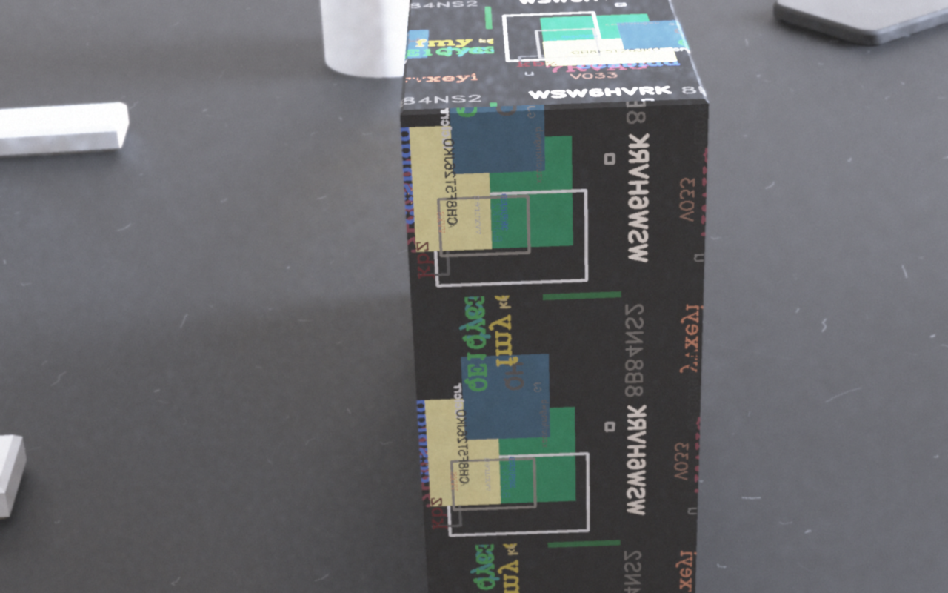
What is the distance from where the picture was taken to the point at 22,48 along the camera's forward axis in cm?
86.4

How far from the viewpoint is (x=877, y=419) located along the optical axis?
0.52 meters

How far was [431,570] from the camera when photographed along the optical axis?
384mm

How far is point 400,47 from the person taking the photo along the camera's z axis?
2.628ft

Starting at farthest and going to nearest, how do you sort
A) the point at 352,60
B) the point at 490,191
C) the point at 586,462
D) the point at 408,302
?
1. the point at 352,60
2. the point at 408,302
3. the point at 586,462
4. the point at 490,191

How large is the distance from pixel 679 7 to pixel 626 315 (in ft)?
1.82

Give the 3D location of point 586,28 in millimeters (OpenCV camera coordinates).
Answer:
(25, -59, 376)

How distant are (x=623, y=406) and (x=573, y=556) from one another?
4.0 centimetres

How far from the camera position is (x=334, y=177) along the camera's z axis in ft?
2.30

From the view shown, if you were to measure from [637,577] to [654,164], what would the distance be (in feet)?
0.33

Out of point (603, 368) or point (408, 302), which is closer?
point (603, 368)

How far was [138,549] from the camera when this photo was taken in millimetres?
472

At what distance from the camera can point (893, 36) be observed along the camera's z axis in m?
0.82

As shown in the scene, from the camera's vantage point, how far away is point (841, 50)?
0.82m

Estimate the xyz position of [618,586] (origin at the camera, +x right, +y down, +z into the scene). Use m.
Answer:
(0.033, 0.065, 0.387)

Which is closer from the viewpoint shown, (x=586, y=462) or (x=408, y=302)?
(x=586, y=462)

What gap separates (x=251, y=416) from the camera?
21.02 inches

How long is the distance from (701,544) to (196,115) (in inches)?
15.26

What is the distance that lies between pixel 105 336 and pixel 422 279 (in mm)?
261

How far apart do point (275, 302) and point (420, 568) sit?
0.555 feet

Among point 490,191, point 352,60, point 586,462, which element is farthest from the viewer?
point 352,60

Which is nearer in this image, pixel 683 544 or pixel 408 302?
pixel 683 544

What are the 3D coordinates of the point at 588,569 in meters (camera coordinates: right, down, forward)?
(0.026, 0.061, 0.385)
